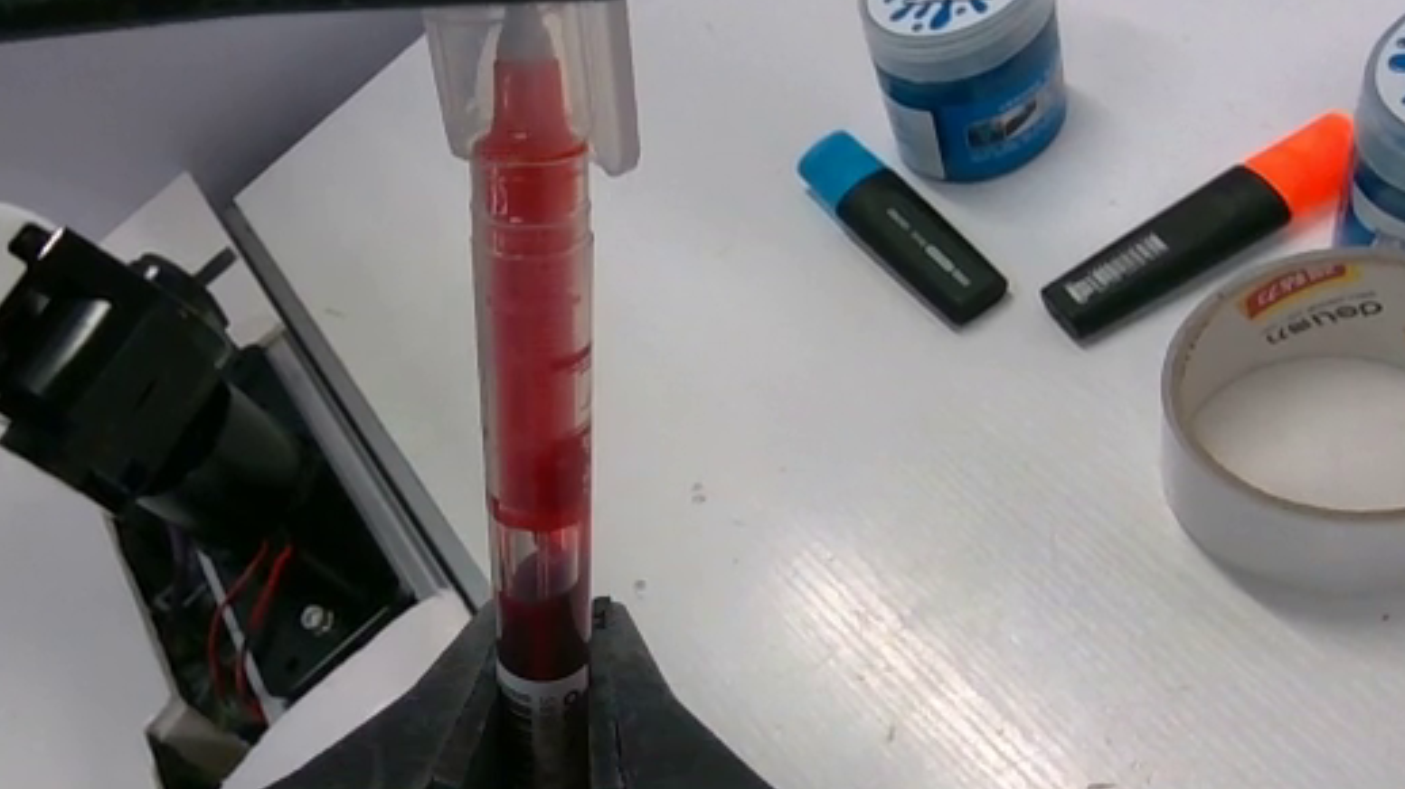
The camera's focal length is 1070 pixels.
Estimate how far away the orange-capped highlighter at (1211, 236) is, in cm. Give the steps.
True size ≈ 2.4 cm
Edge pixels: (1188, 196), (1225, 259)
Apparent size = sqrt((1225 - 1188)^2 + (259 - 196)^2) = 73 px
Depth = focal length * true size / apparent size = 1070 * 2.4 / 73 = 35.2 cm
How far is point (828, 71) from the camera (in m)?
0.469
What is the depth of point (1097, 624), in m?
0.308
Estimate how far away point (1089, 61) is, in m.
0.410
